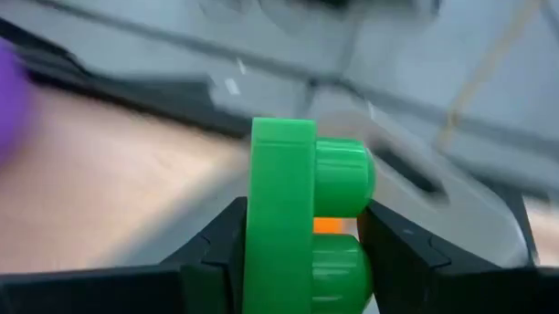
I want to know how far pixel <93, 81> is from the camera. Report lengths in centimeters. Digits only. 24.1
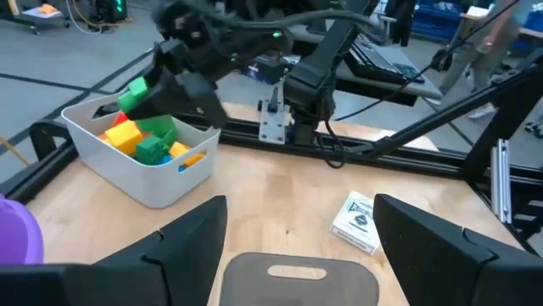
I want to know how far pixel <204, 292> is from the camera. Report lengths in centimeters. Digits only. 8.2
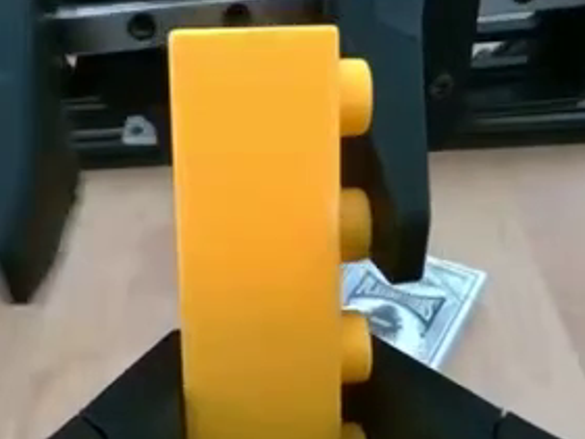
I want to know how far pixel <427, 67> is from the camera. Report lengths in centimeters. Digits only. 14.5
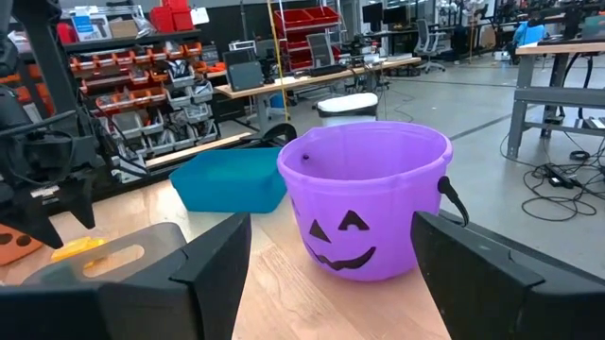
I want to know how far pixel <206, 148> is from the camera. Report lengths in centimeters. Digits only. 78.2
